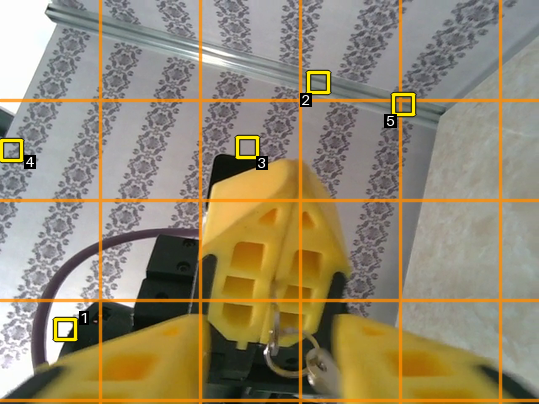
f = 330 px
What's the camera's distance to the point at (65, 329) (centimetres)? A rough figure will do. About 70 centimetres
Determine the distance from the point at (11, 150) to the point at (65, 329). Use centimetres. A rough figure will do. About 43 centimetres
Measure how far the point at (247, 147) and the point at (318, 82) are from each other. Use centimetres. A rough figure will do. About 22 centimetres
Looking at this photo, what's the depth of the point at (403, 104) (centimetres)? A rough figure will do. About 76 centimetres
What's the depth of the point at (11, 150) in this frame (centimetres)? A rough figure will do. About 76 centimetres
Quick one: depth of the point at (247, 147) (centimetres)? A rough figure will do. About 77 centimetres
